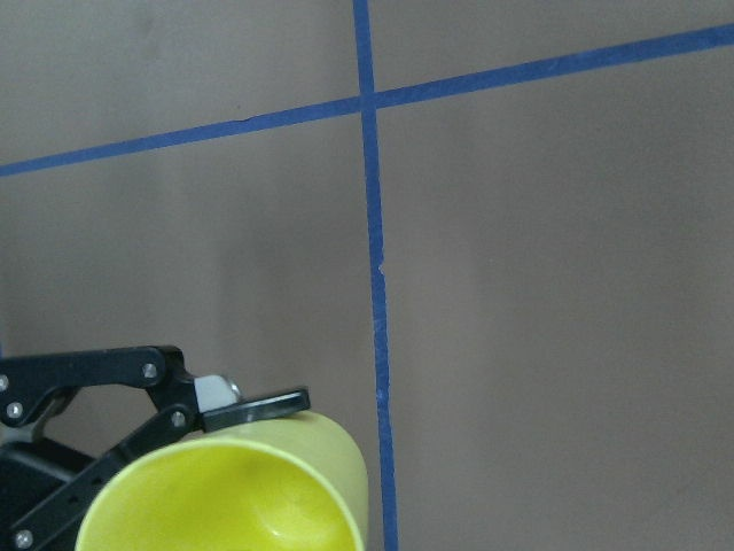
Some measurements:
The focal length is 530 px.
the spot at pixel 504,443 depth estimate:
0.312 meters
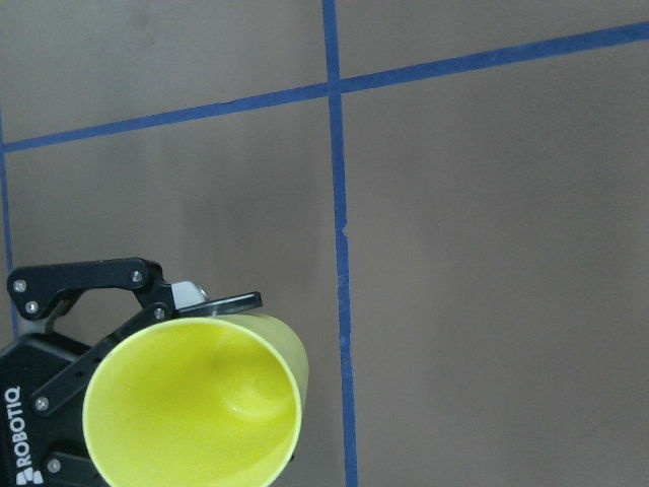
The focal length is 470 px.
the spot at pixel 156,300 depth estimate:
0.207 meters
